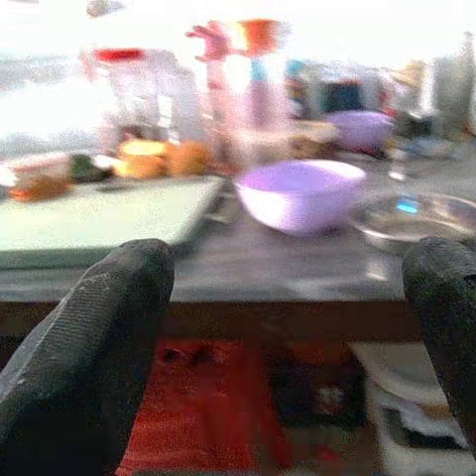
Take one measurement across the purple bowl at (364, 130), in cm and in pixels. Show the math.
Physical size ≈ 9.6 cm
Edges: (339, 130), (392, 130)
Apparent size = 392 - 339 = 53 px
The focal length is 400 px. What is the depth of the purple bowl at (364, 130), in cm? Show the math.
Distance = focal length * physical size / apparent size = 400 * 9.6 / 53 = 72.5 cm
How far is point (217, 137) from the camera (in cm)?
66.1
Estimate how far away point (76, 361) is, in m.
0.057
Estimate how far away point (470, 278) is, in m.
0.075
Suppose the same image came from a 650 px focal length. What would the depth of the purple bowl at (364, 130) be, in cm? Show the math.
Distance = focal length * physical size / apparent size = 650 * 9.6 / 53 = 117.7 cm
